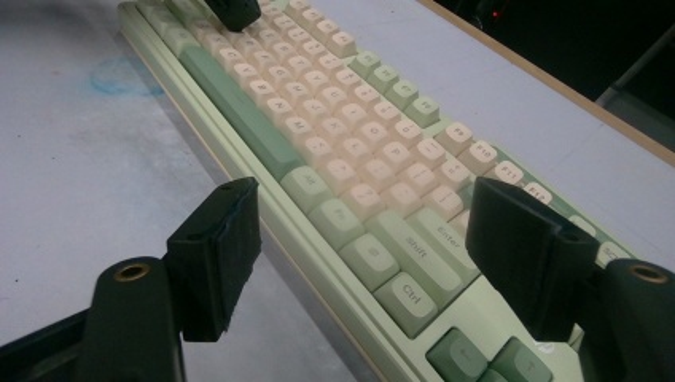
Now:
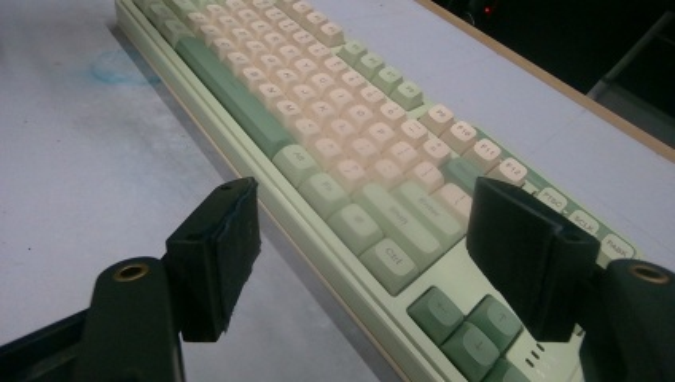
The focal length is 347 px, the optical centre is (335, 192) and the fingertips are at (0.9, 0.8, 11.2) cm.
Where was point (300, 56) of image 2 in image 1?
[310, 68]
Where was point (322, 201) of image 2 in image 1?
[334, 230]
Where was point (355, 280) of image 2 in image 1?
[369, 320]
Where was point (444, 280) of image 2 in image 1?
[465, 320]
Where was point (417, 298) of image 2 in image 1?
[437, 341]
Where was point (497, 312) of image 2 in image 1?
[525, 360]
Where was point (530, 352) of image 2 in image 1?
out of view
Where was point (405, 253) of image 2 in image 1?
[423, 291]
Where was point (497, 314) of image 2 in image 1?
[525, 362]
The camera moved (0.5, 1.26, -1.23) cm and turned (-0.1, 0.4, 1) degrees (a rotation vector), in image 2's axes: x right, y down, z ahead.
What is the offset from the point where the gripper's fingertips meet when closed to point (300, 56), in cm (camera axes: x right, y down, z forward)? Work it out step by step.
Match in image 1: (310, 68)
Lens distortion: small
With the camera's turn undone = (310, 68) rotated by (0.1, -0.4, -1) degrees = (305, 68)
Disparity in y = 68 - 56 = 12 px
Pixels from centre = 68 - 192 = -124 px
Depth = (focal length * move down - pixels from centre * move ahead) / disparity = (347 * 1.26 - (-124) * (-1.23)) / 12 = (437.22 - 152.52) / 12 = 284.7 / 12 = 23.7 cm
Right of the camera = (x - centre x) * depth / focal length = (300 - 335) * 23.7 / 347 = -2.4 cm
Down from the camera = (y - centre y) * depth / focal length = (56 - 192) * 23.7 / 347 = -9.3 cm
From the fingertips = (right, down, depth) - fingertips = (-2.4, -9.3, 23.7) - (0.9, 0.8, 11.2) = (-3.3, -10.1, 12.5) cm
Between the fingers? no
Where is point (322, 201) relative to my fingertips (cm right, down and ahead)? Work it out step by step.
Match in image 1: (334, 230)
Lens distortion: small
With the camera's turn undone = (334, 230) rotated by (0.1, -0.4, -1) degrees = (332, 229)
Disparity in y = 229 - 201 = 28 px
Pixels from centre = 229 - 192 = 37 px
Depth = (focal length * move down - pixels from centre * move ahead) / disparity = (347 * 1.26 - 37 * (-1.23)) / 28 = (437.22 - (-45.51)) / 28 = 482.73 / 28 = 17.2 cm
Right of the camera = (x - centre x) * depth / focal length = (322 - 335) * 17.2 / 347 = -0.6 cm
Down from the camera = (y - centre y) * depth / focal length = (201 - 192) * 17.2 / 347 = 0.4 cm
From the fingertips = (right, down, depth) - fingertips = (-0.6, 0.4, 17.2) - (0.9, 0.8, 11.2) = (-1.5, -0.4, 6.0) cm
Between the fingers? no
